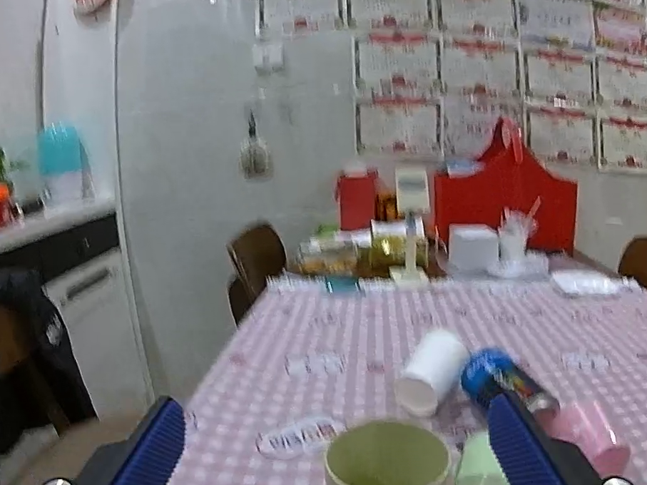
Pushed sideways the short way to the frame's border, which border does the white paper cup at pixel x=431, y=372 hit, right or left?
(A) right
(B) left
A
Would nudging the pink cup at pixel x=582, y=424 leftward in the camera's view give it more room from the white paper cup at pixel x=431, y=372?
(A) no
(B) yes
A
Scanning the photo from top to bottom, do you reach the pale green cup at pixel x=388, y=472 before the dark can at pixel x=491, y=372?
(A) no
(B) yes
A
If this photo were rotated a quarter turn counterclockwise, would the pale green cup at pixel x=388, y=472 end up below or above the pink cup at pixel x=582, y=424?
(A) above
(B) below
B
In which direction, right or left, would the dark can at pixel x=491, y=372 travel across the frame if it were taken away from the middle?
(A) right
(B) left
A
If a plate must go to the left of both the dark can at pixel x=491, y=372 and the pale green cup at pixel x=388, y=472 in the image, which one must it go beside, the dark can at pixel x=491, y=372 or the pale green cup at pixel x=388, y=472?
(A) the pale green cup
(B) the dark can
A
